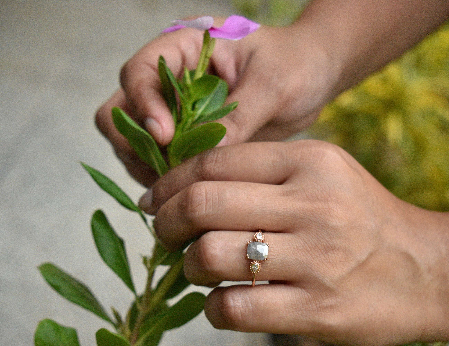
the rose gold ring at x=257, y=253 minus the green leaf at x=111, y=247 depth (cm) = -3
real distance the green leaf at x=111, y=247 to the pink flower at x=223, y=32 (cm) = 9
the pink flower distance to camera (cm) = 20
